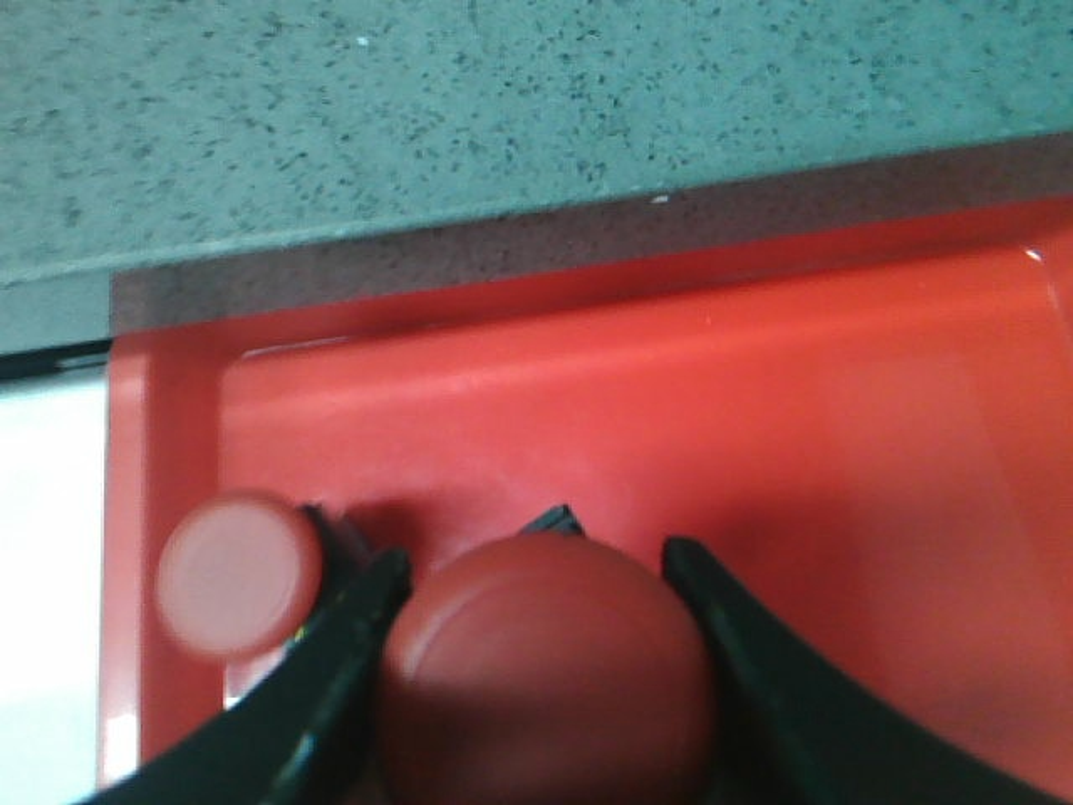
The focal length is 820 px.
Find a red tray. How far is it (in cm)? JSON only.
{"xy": [840, 406], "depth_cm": 24.9}
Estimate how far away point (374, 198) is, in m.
0.202
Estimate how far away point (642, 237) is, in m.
0.224
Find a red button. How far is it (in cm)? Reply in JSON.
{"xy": [240, 562], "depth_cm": 16.9}
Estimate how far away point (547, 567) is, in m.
0.091
